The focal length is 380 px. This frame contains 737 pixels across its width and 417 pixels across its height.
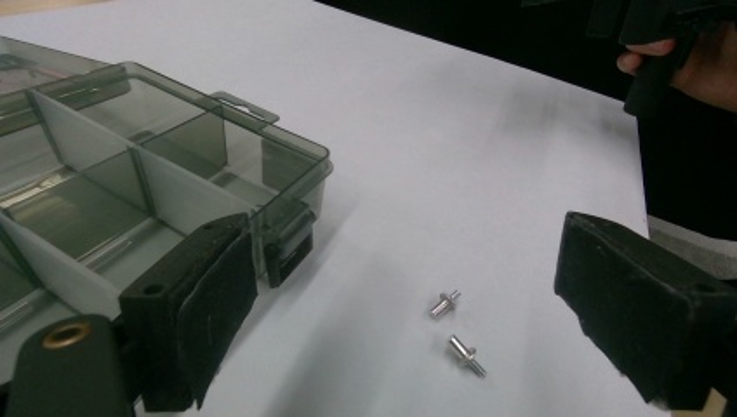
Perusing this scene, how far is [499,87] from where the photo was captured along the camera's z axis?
362 mm

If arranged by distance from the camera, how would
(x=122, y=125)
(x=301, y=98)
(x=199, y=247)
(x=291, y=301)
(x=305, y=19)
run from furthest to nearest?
1. (x=305, y=19)
2. (x=301, y=98)
3. (x=122, y=125)
4. (x=291, y=301)
5. (x=199, y=247)

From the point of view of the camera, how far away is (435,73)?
0.362 meters

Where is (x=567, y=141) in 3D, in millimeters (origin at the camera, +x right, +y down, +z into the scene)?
(162, -55, 307)

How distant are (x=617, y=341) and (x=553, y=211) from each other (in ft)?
0.575

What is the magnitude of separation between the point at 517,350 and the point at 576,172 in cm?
16.8

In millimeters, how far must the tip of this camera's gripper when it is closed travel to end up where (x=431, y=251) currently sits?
84

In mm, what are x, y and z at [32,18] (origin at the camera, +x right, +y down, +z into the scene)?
(-276, -156, 308)

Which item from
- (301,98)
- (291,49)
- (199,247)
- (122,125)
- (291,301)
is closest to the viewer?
(199,247)

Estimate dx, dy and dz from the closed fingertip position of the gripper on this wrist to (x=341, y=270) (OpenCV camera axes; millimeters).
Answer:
(-22, 21, 60)

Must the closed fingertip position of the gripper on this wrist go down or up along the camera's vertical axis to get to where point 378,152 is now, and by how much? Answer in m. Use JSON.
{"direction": "up", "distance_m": 0.045}

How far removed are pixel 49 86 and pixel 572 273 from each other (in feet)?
0.729

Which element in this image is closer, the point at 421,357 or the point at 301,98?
the point at 421,357

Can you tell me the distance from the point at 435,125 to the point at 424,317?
6.64 inches

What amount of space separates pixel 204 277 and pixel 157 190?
11.0cm

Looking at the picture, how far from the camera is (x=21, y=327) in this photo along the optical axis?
13.1cm

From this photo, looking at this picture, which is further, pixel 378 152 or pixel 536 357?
pixel 378 152

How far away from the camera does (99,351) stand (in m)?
0.053

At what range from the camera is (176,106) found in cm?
19.4

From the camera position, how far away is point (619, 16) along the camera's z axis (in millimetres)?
283

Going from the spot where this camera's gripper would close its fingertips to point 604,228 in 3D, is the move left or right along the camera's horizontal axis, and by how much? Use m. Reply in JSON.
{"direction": "right", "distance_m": 0.043}

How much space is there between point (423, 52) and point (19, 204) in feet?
1.194

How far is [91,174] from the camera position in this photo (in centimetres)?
13.9

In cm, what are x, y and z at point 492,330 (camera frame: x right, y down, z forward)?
(5.4, 5.3, 16.4)

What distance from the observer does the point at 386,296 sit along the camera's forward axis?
6.59 inches

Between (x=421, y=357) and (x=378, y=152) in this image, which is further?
(x=378, y=152)

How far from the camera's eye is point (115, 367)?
0.050 meters
